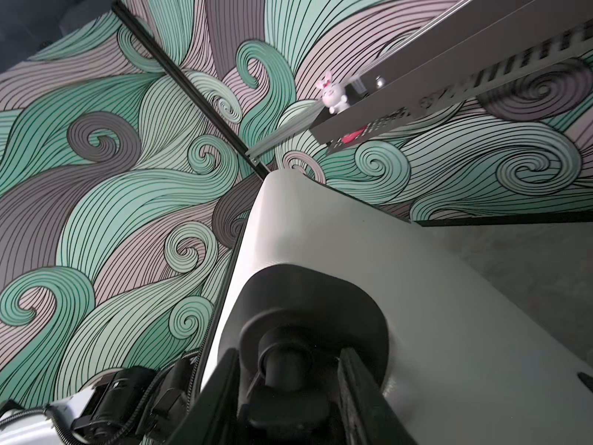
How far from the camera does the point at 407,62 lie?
386 millimetres

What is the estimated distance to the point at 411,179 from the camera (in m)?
0.622

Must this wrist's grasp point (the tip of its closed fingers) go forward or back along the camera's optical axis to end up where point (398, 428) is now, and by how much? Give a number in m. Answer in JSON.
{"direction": "back", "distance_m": 0.034}

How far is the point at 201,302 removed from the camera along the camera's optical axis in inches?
32.78

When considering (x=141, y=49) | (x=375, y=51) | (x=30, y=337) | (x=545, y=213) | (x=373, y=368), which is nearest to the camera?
(x=373, y=368)

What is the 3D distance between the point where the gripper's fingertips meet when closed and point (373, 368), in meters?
0.034

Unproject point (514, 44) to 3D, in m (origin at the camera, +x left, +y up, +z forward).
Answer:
(-0.236, 0.181, 0.283)

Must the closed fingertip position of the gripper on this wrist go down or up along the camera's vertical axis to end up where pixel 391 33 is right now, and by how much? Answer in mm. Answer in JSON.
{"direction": "up", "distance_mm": 337}

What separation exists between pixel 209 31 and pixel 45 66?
1.295 feet

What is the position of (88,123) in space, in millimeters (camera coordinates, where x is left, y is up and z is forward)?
(540, 239, 616)

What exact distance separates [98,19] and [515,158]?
99.2 centimetres

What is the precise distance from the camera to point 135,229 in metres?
0.693

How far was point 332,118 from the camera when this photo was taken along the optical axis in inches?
19.35

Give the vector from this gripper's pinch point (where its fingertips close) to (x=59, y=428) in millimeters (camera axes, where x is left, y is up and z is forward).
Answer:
(305, -200, 214)

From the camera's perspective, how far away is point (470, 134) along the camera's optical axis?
48.1cm

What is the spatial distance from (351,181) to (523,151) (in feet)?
1.220

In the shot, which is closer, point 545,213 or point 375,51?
point 375,51

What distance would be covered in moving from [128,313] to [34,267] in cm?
23.7

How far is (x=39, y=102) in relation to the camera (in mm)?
555

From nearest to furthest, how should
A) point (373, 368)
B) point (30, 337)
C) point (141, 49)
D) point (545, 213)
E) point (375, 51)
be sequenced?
point (373, 368) → point (375, 51) → point (545, 213) → point (30, 337) → point (141, 49)

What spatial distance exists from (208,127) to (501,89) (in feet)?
2.435

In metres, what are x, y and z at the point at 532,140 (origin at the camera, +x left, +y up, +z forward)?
(-0.387, 0.126, 0.432)

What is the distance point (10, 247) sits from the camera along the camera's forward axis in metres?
0.524

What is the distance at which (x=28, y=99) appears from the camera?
1.782 feet

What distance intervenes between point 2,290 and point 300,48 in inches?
31.91

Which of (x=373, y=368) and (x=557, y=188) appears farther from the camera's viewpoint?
(x=557, y=188)

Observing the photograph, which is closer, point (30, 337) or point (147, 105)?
point (30, 337)
